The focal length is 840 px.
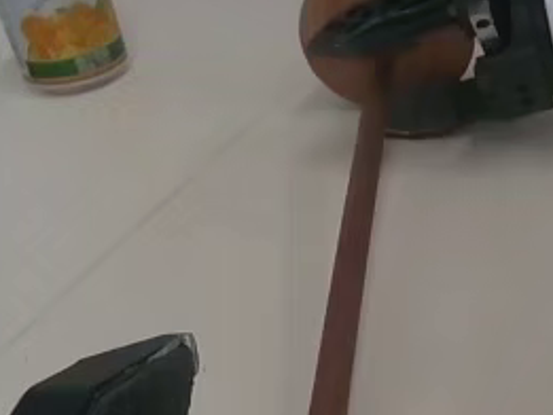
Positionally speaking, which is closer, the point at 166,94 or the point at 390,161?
the point at 390,161

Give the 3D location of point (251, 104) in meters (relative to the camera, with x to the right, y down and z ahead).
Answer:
(-0.012, -0.056, 0.483)

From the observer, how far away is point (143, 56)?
576 millimetres

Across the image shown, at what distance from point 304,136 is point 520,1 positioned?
0.14 meters

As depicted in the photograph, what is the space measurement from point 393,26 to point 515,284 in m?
0.14

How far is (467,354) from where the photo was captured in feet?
0.92

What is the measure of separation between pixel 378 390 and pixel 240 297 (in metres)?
0.08

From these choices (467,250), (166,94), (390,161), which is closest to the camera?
(467,250)

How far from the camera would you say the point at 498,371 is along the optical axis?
0.27 m

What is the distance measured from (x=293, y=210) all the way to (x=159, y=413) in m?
0.29

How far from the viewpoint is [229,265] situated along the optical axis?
1.161 ft

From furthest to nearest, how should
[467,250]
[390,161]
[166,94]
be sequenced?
[166,94], [390,161], [467,250]

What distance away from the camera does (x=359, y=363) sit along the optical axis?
288mm

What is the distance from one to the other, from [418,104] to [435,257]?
0.10 m

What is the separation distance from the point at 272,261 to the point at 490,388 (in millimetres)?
117

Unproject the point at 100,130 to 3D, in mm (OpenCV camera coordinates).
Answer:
(-94, -42, 490)

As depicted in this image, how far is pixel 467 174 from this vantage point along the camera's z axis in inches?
14.90

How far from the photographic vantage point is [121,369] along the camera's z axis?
0.281ft

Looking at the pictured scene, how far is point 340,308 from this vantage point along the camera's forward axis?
0.948 feet

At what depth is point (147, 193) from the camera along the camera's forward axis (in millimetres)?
418

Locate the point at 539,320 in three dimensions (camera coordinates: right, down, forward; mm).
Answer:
(94, 40, 289)
